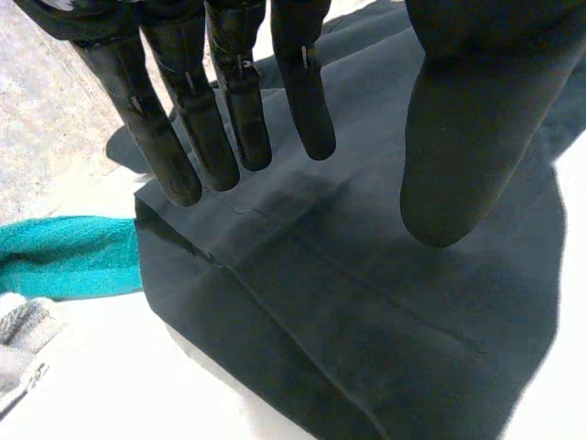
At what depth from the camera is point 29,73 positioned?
521 millimetres

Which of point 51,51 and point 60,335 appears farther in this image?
point 51,51

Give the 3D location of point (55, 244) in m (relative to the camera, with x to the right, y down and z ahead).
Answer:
(-0.205, 0.018, 0.306)

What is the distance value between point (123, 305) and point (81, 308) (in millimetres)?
44

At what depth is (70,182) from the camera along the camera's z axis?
1.898 ft

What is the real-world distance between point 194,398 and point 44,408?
99 mm

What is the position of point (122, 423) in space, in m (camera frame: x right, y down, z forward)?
(-0.078, 0.091, 0.162)

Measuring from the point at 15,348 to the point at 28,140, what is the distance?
0.416 metres

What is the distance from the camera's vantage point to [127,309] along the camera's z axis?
231 millimetres

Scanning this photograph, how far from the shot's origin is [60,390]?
0.198 m

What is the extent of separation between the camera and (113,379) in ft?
0.613

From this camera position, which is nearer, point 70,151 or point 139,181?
point 139,181

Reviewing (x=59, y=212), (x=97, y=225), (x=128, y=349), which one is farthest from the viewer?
(x=59, y=212)

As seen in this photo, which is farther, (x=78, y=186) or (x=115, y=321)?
(x=78, y=186)

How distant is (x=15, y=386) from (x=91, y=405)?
6.8 cm

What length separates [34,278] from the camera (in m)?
0.304

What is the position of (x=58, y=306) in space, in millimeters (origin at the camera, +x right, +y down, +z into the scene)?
(-178, 63, 270)

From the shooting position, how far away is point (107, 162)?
606 millimetres

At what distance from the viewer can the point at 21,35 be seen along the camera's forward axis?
0.507 meters

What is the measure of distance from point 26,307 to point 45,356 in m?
0.062

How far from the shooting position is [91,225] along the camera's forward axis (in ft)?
0.986

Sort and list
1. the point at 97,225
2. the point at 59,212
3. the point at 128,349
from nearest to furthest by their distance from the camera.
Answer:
the point at 128,349, the point at 97,225, the point at 59,212

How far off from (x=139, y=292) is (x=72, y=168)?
444 millimetres
